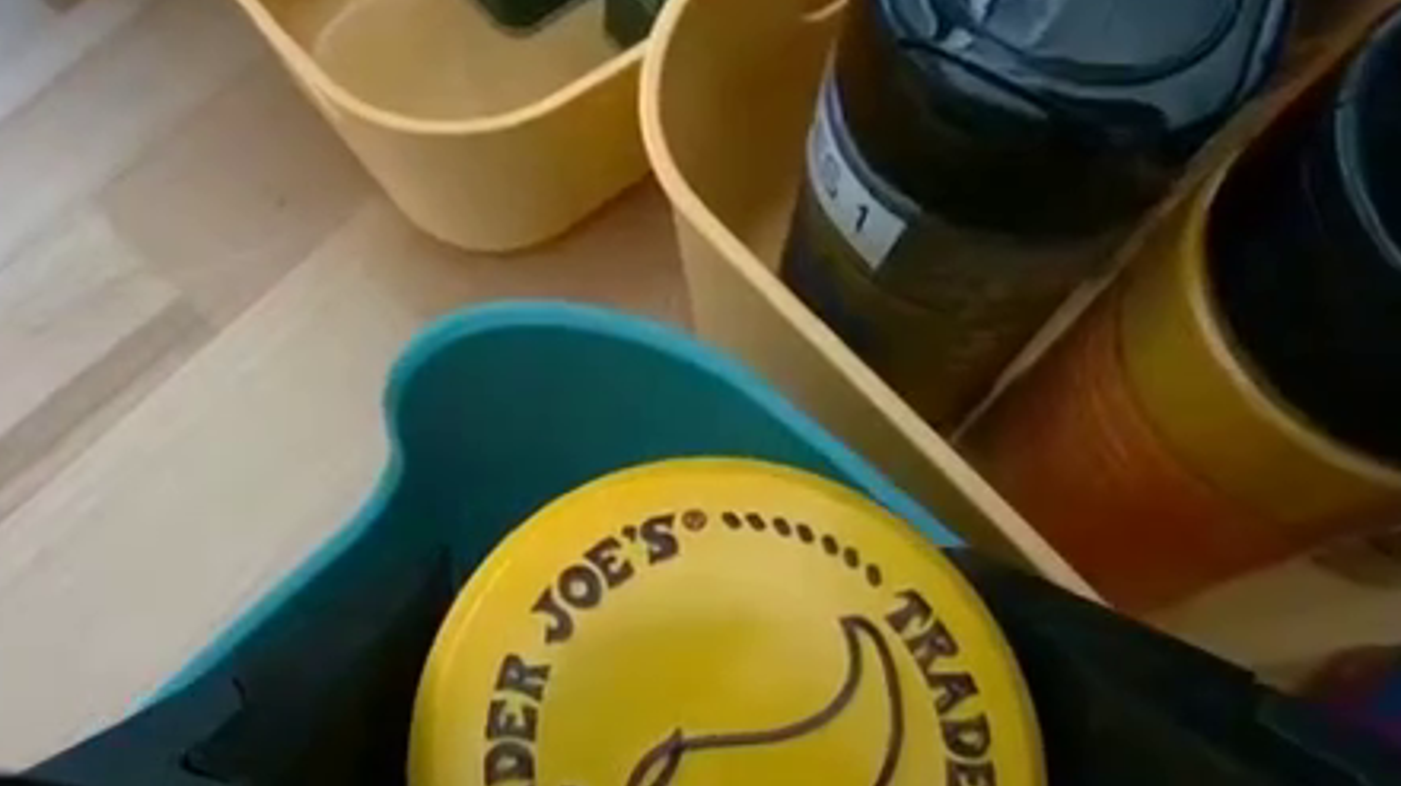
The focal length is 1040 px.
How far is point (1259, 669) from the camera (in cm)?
18.0
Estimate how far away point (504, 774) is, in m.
0.072
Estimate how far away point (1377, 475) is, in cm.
10.5
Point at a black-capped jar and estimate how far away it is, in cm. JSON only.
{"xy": [1061, 39], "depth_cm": 10.6}
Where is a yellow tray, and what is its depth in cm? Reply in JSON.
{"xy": [396, 68], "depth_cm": 23.3}
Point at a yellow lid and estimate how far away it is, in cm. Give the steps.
Pixel: (730, 765)
Endpoints: (414, 719), (1029, 714)
Size in pixels = √((1029 − 414)² + (719 − 714)²) = 615 px
Real size ≈ 4.4 cm
Depth = focal length × real size ÷ size in pixels = 1040 × 4.4 ÷ 615 = 7.4 cm
